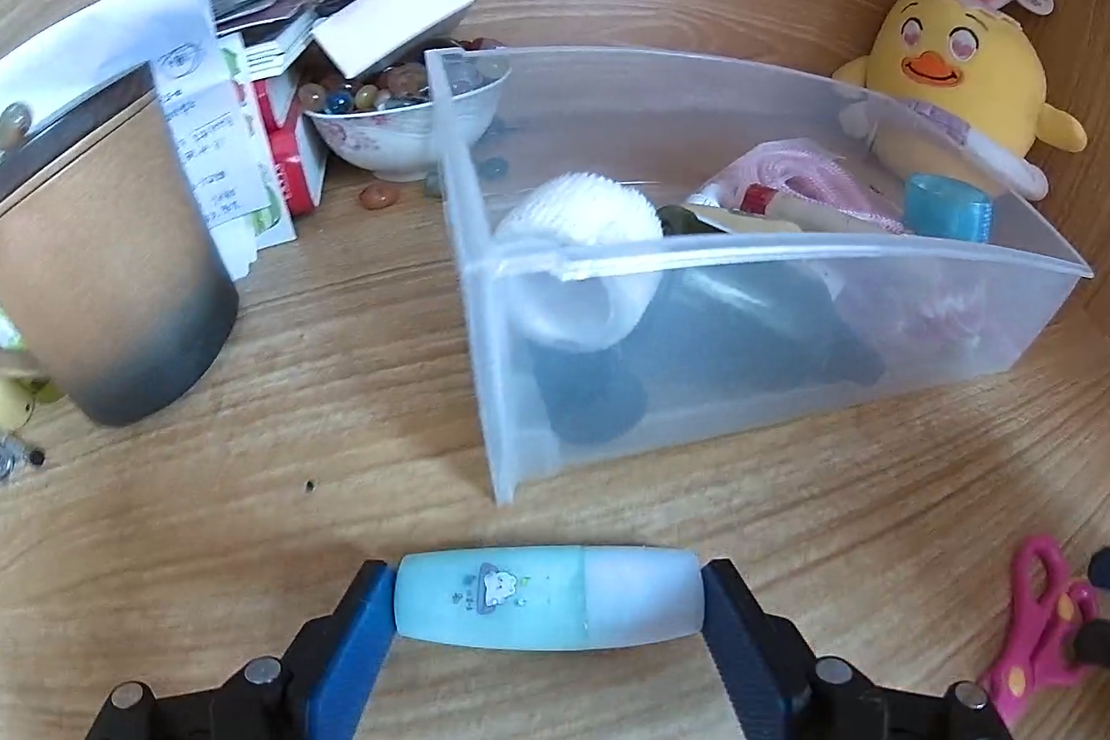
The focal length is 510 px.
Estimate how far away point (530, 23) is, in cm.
23.7
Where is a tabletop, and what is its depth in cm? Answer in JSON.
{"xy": [234, 483], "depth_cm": 13.8}
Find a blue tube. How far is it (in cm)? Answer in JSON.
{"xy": [546, 601], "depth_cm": 10.7}
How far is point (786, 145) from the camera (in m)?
0.191
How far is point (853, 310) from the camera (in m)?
0.107
